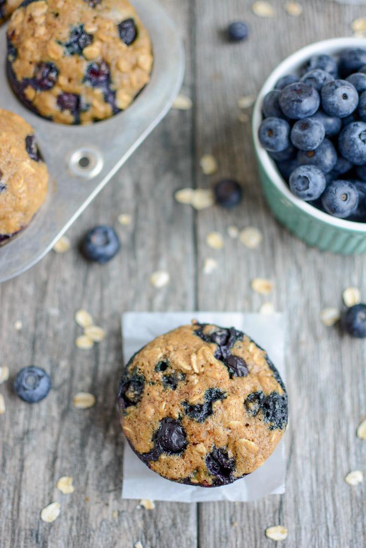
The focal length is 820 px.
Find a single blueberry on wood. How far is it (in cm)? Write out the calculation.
Pixel: (32, 384)
Opposite edges: (22, 399), (42, 369)
Apparent span = √((42 − 22)² + (399 − 369)²) = 36 px
Physical span ≈ 1.6 cm
Depth = focal length × physical span ÷ apparent span = 820 × 1.6 ÷ 36 = 36.4 cm
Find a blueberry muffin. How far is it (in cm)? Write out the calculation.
Pixel: (202, 405)
Opposite edges: (119, 385), (284, 425)
Apparent span = √((284 − 119)² + (425 − 385)²) = 170 px
Physical span ≈ 7.0 cm
Depth = focal length × physical span ÷ apparent span = 820 × 7.0 ÷ 170 = 33.8 cm
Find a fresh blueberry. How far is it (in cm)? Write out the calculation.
Pixel: (299, 101)
Opposite edges: (278, 101), (319, 101)
Apparent span = 319 − 278 = 41 px
Physical span ≈ 1.7 cm
Depth = focal length × physical span ÷ apparent span = 820 × 1.7 ÷ 41 = 34.0 cm
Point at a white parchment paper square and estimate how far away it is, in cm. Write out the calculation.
Pixel: (188, 492)
Opposite edges: (201, 500), (207, 311)
Apparent span = √((207 − 201)² + (500 − 311)²) = 189 px
Physical span ≈ 8.4 cm
Depth = focal length × physical span ÷ apparent span = 820 × 8.4 ÷ 189 = 36.4 cm
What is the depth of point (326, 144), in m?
0.347
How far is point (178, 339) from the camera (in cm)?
35.2
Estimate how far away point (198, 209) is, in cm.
40.8
